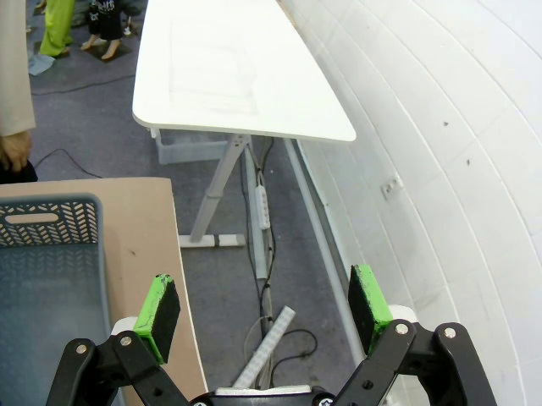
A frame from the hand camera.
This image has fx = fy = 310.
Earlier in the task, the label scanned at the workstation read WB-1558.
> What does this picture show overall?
A black gripper with green-edged fingertips is held above a floor with cables, near a white table, a brown surface holding a plastic basket, and a white block wall.
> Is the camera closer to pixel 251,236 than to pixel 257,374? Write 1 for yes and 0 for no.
0
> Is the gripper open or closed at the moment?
It is open.
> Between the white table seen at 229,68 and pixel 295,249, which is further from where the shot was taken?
Pixel 295,249
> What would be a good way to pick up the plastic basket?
Grip it by its rim or handle slot.
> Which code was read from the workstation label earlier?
WB-1558
